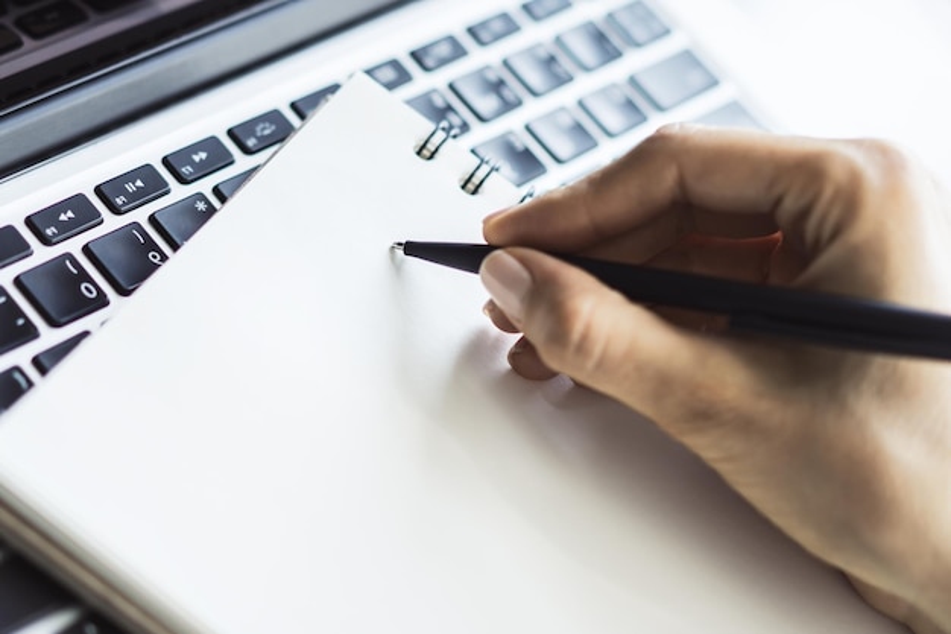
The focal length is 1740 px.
Operator: What would you say the width of the black keyboard key at x=63, y=291 is? In centimeters, please. Reply in plain English.
Robot: I'd put it at 1.7 centimetres.
